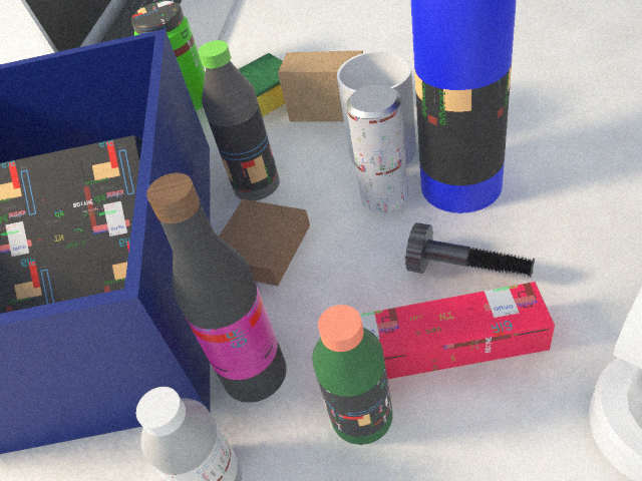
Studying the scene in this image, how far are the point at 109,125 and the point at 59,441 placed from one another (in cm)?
37.7

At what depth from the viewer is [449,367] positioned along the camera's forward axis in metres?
0.54

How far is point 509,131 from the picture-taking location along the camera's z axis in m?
0.73

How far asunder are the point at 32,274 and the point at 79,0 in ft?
2.07

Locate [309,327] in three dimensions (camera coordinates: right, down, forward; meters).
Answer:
(-0.011, 0.083, 0.590)

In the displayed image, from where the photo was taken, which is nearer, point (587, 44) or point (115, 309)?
point (115, 309)

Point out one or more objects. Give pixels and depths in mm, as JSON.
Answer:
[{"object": "bottle", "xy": [237, 124], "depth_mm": 644}, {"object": "box", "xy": [313, 84], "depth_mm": 764}, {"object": "bolt", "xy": [458, 255], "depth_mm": 580}]

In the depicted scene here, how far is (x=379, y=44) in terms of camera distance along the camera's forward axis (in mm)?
910

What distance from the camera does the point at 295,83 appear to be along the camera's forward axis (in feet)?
2.52

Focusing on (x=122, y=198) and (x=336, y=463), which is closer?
(x=336, y=463)

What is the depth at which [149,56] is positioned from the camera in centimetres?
69.2

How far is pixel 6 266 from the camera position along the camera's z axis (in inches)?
22.90

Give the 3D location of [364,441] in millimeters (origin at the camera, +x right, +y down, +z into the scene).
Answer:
(35, 162, 499)

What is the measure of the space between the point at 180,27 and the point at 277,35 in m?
0.22

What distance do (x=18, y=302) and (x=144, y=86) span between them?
285 millimetres

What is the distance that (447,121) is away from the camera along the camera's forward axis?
1.886ft

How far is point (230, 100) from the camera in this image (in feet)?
2.06

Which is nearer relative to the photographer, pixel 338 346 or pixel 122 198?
pixel 338 346
